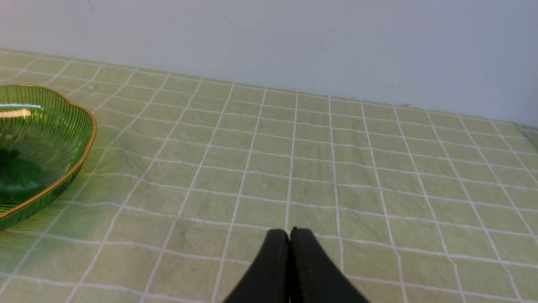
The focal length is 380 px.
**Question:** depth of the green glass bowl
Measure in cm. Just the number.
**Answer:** 39.6

